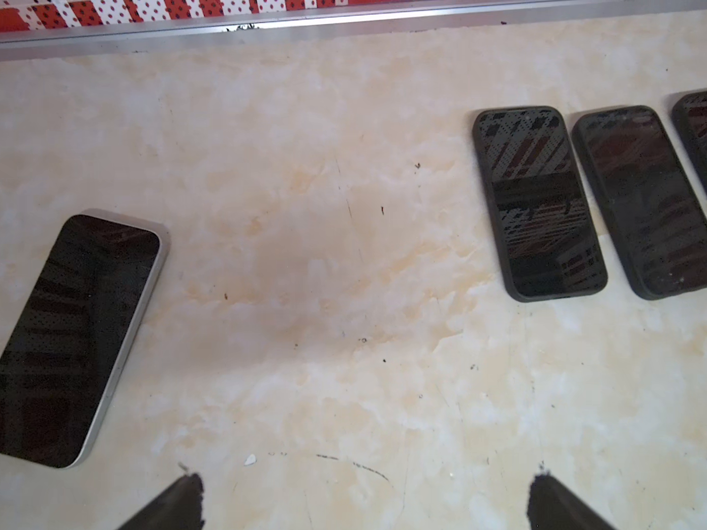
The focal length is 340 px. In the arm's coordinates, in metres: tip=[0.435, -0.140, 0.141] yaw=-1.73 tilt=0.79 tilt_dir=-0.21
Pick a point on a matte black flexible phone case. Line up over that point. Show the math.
Matte black flexible phone case: at (665, 242)
Spot straight below the gripper: (353, 456)
Gap right in the image ≈ 0.234 m
Gap up in the image ≈ 0.137 m
Image right, in the arm's axes = (cos(yaw), sin(yaw)) = (cos(-1.73), sin(-1.73)) = (-0.159, -0.987)
Image up, in the arm's axes = (-sin(yaw), cos(yaw)) = (0.987, -0.159)
Move = gap right × image right + gap up × image up = 0.234 × (-0.159, -0.987) + 0.137 × (0.987, -0.159) = (0.098, -0.253) m
Goal = tip + move = (0.435, -0.140) + (0.098, -0.253) = (0.533, -0.393) m
Distance to move = √(0.098² + (-0.253)²) = 0.271 m
Lined up before moving (within 0.02 m)? 0.271 ≥ 0.02, so no
